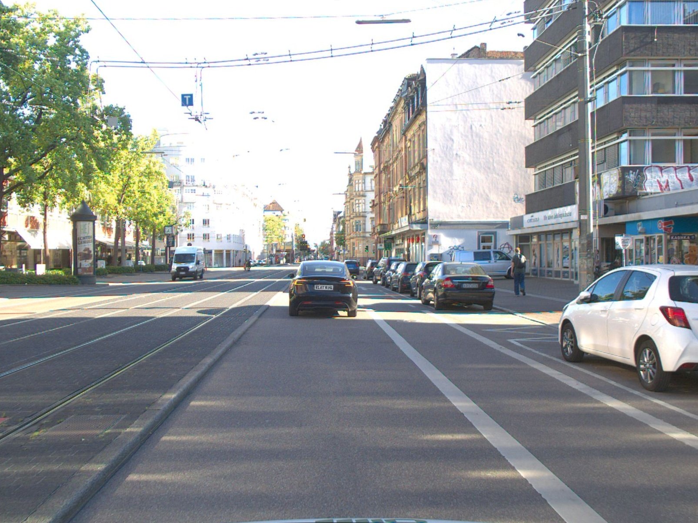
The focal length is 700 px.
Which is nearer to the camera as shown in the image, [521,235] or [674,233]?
[674,233]

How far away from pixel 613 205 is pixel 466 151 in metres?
20.6

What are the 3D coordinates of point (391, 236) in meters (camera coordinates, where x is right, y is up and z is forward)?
(4.48, 2.54, 75.06)

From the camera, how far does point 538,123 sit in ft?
148

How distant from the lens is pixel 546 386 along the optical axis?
28.3 ft

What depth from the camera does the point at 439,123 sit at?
5307 cm

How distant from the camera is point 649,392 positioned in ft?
27.0

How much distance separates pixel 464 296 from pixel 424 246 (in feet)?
110

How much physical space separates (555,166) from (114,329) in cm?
3308

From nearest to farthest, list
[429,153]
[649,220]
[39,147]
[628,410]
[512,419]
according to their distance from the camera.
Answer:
1. [512,419]
2. [628,410]
3. [649,220]
4. [39,147]
5. [429,153]

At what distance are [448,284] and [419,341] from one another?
8.67m

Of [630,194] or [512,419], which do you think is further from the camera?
[630,194]

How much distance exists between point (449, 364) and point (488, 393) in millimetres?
2169

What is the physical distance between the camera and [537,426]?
252 inches

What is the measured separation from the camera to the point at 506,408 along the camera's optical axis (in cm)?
720

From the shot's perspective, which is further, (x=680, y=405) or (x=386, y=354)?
(x=386, y=354)

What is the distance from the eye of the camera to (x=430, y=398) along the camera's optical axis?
767cm

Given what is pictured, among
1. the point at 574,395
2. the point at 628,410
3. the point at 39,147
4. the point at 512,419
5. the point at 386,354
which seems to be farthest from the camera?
the point at 39,147

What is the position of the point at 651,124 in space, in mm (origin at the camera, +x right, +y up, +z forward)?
(13602, 5866, 31997)

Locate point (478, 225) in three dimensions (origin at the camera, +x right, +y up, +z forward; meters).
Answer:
(9.76, 2.55, 53.26)

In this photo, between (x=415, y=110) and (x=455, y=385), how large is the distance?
168 feet

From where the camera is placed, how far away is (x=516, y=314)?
2017 cm

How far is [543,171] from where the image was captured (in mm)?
44153
